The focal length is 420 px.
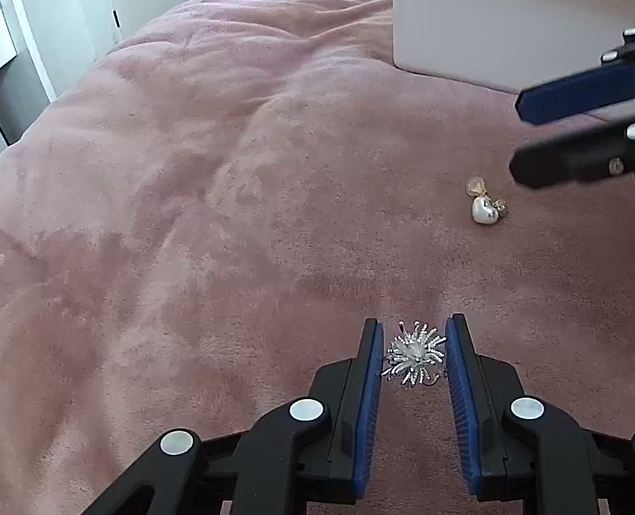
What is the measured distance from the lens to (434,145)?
21.7cm

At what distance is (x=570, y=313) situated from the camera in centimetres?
14.5

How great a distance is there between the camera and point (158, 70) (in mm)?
291

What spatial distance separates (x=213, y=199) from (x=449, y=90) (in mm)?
169

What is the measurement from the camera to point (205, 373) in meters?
0.147

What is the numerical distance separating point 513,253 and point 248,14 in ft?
1.078

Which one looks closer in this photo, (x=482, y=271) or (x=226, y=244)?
(x=482, y=271)

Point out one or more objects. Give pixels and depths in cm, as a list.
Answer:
- spiky silver brooch [415, 357]: 11.2 cm

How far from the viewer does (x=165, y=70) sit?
29.0 cm

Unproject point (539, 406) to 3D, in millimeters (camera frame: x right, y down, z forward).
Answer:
(43, 31, 73)

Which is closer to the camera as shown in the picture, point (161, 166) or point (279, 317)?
point (279, 317)

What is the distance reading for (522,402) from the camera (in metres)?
0.075

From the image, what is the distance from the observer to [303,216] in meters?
0.199

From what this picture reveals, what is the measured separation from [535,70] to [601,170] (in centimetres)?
17.0

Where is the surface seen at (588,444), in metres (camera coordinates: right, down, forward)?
(0.051, 0.039, 0.064)

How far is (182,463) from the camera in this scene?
6.9 centimetres

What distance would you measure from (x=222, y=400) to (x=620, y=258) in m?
0.177
